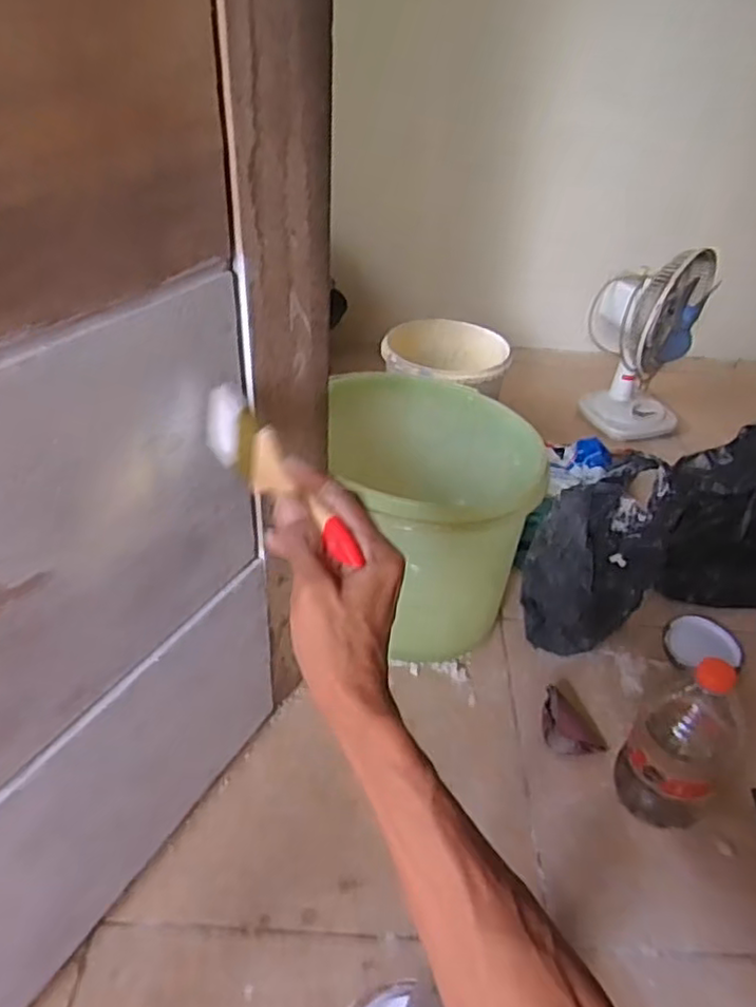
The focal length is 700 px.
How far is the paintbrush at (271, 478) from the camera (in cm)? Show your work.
Edge pixels: (211, 390), (356, 570)
True size across the view: about 14.7 cm
Apparent size = sqrt((356 - 211)^2 + (570 - 390)^2) = 231 px
Distance from the camera = focal length * true size / apparent size = 700 * 14.7 / 231 = 44.5 cm
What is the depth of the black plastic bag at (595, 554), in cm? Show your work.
Edge pixels: (632, 453), (564, 656)
True size across the view: about 27.9 cm
Apparent size = sqrt((632 - 564)^2 + (656 - 453)^2) = 214 px
Distance from the camera = focal length * true size / apparent size = 700 * 27.9 / 214 = 91.3 cm
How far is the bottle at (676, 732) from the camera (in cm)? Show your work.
Edge pixels: (726, 662), (641, 821)
True size across the view: about 17.7 cm
Apparent size = sqrt((726 - 641)^2 + (821 - 662)^2) = 180 px
Distance from the camera = focal length * true size / apparent size = 700 * 17.7 / 180 = 68.8 cm
